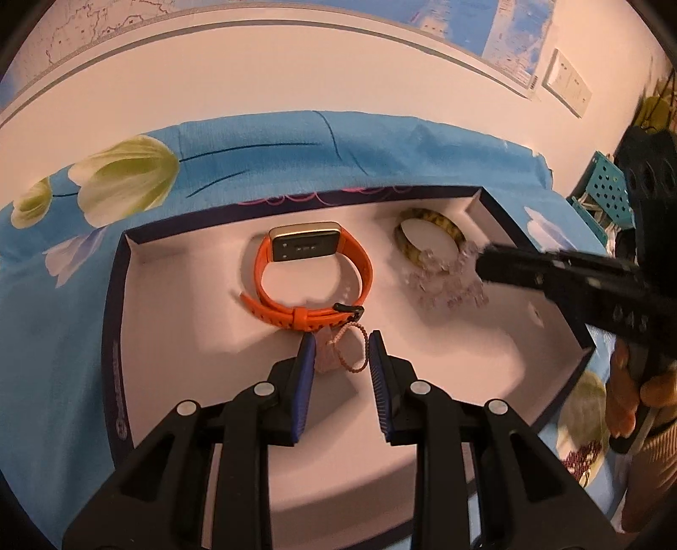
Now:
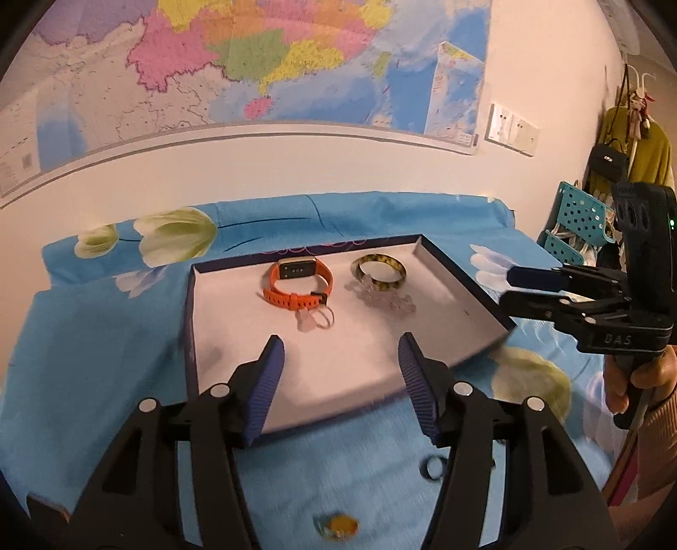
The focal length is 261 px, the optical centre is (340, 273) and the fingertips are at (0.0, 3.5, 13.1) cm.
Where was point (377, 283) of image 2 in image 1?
[435, 262]
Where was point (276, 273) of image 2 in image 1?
[267, 254]
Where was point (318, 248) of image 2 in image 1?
[337, 196]
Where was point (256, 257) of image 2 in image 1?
[231, 211]
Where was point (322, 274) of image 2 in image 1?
[349, 256]
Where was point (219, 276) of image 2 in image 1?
[170, 246]
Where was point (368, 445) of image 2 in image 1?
out of view
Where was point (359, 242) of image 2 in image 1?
[402, 189]
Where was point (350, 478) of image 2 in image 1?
out of view
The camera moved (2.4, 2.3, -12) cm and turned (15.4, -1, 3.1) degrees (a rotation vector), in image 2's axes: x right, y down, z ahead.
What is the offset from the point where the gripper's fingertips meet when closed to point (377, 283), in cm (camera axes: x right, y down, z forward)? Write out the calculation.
Match in image 1: (435, 262)
Lens distortion: small
Without the rotation = (435, 262) rotated by (-15.4, 1, -3.1) degrees = (444, 328)
Parallax in x = 444 - 377 = 67 px
Pixels from centre = 444 - 340 = 104 px
Depth = (focal length * move right - pixels from centre * move ahead) / parallax = (261 * 2.4 - 104 * (-12)) / 67 = (626.4 - (-1248)) / 67 = 1874.4 / 67 = 28.0 cm
Right of the camera = (x - centre x) * depth / focal length = (377 - 340) * 28.0 / 261 = 4.0 cm
Down from the camera = (y - centre y) * depth / focal length = (283 - 273) * 28.0 / 261 = 1.1 cm
Offset = (right, down, depth) - fingertips = (4.0, 1.1, 28.0) - (0.0, 3.5, 13.1) = (4.0, -2.4, 14.9) cm
If I closed now, would that point be between the fingertips? no
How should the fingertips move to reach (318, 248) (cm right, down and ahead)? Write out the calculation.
Match in image 1: (337, 196)
Lens distortion: small
Without the rotation = (337, 196) rotated by (-15.4, 1, -3.1) degrees = (339, 268)
Parallax in x = 339 - 318 = 21 px
Pixels from centre = 339 - 340 = -1 px
Depth = (focal length * move right - pixels from centre * move ahead) / parallax = (261 * 2.4 - (-1) * (-12)) / 21 = (626.4 - 12) / 21 = 614.4 / 21 = 29.3 cm
Right of the camera = (x - centre x) * depth / focal length = (318 - 340) * 29.3 / 261 = -2.5 cm
Down from the camera = (y - centre y) * depth / focal length = (248 - 273) * 29.3 / 261 = -2.8 cm
Offset = (right, down, depth) - fingertips = (-2.5, -2.8, 29.3) - (0.0, 3.5, 13.1) = (-2.5, -6.3, 16.2) cm
If I closed now, would that point be between the fingertips? no
